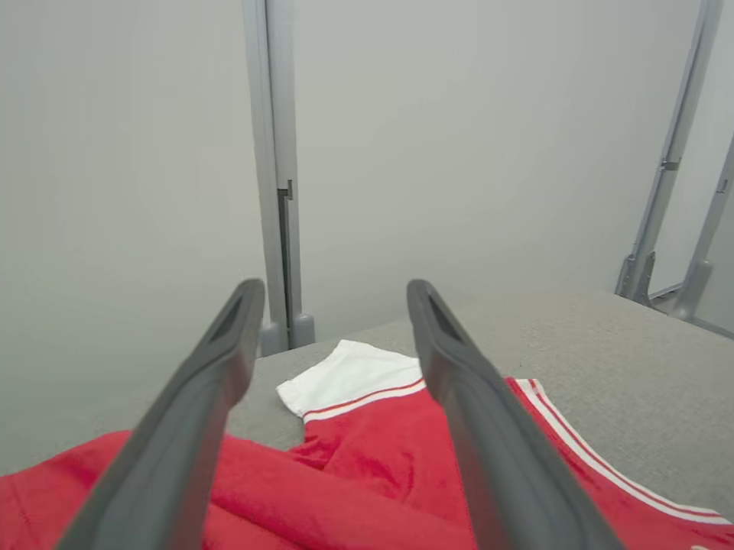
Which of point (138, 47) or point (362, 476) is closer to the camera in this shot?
point (362, 476)

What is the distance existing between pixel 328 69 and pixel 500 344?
0.466 meters

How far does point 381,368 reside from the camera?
0.376 m

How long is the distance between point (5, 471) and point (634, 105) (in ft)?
3.989

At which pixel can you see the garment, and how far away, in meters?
(365,465), 0.253 meters

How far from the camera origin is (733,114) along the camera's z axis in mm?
890

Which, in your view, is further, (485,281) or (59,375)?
(485,281)

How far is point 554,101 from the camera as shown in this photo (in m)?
0.771

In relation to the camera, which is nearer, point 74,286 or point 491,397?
point 491,397

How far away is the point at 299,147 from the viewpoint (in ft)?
1.937

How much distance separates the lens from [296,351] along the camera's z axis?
41.6 cm

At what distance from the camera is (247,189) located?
578mm

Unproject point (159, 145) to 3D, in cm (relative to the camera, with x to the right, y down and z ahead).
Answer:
(-29.2, -18.2, 50.1)

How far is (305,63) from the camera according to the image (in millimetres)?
545

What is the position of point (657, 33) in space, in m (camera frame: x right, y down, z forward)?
(0.649, -0.538, 0.818)

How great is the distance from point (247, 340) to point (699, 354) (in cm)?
55.5

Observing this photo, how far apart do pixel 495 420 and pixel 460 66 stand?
2.358 ft

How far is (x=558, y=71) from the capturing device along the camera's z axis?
2.443ft
